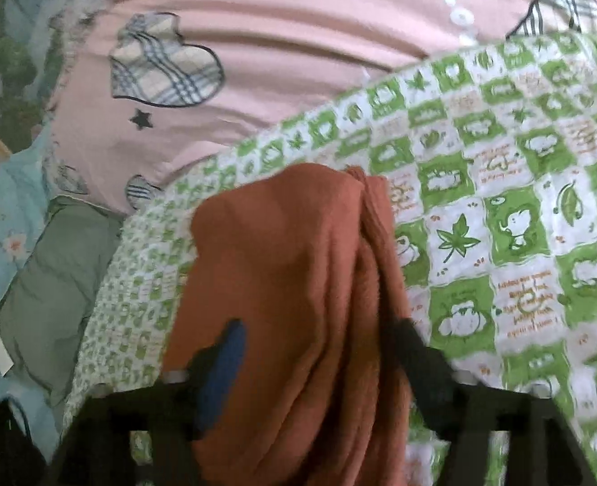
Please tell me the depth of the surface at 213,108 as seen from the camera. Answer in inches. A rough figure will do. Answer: 14
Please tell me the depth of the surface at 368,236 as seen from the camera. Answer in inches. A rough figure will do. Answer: 7
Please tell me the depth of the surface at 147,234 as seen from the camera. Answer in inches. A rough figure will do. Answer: 19
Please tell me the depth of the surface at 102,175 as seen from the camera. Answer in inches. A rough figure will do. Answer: 20
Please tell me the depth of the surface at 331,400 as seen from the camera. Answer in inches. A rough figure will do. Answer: 5
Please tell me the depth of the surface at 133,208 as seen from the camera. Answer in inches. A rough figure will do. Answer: 24
